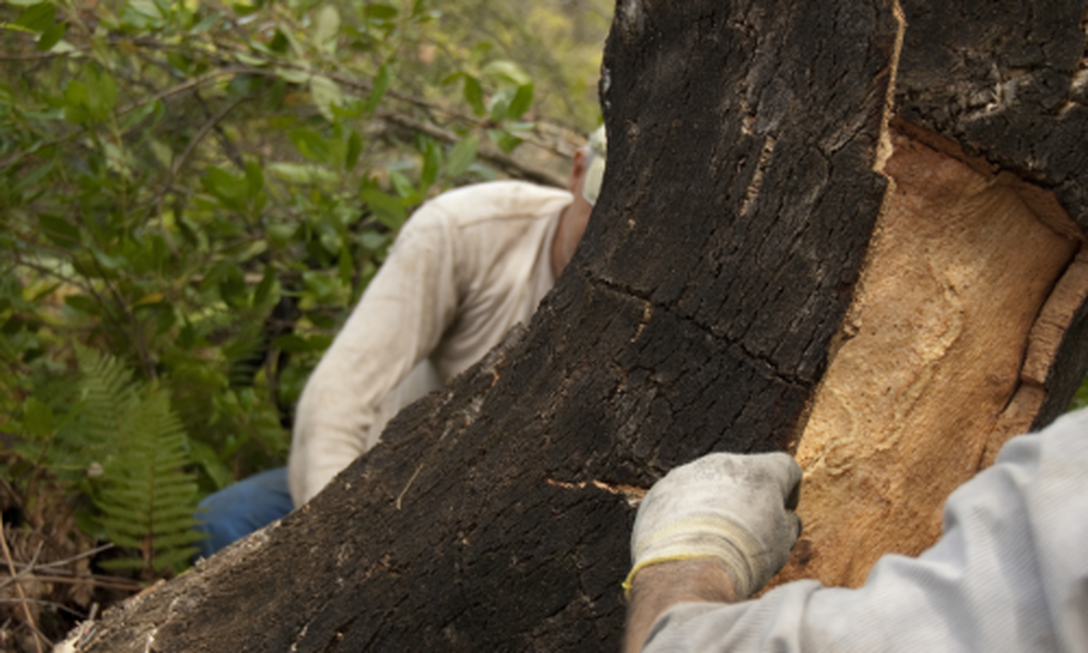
**Question:** From the camera's point of view, which is nearer: the person in white shirt at pixel (418, 327) or the work glove at pixel (723, 516)?
**Answer:** The work glove

**Question:** Work out how far the spot at (614, 440) is from the camera's viewpoint.
**Answer:** 96.7 cm

**Question:** closer one? the spot at (884, 384) / the spot at (107, 238)
**Answer:** The spot at (884, 384)

**Question:** How far does the spot at (932, 179) lie from the point of view of this shot?
**Answer:** 92.6 cm

